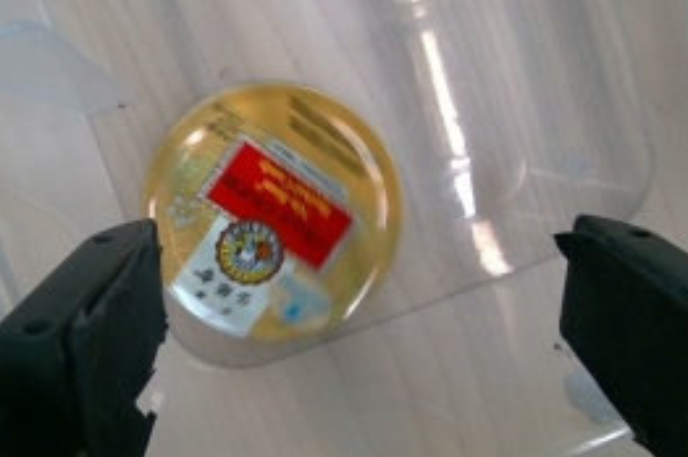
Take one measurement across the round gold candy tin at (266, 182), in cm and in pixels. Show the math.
Physical size ≈ 7.1 cm
Edge pixels: (240, 87), (309, 332)
Size in the image = √((309 - 240)² + (332 - 87)²) = 255 px
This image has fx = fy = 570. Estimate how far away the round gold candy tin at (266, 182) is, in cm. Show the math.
Distance = focal length × physical size / size in the image = 570 × 7.1 / 255 = 15.9 cm
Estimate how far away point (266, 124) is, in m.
0.153
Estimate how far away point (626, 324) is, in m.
0.082
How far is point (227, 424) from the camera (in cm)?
18.5
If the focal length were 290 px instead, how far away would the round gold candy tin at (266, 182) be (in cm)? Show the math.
Distance = focal length × physical size / size in the image = 290 × 7.1 / 255 = 8.1 cm
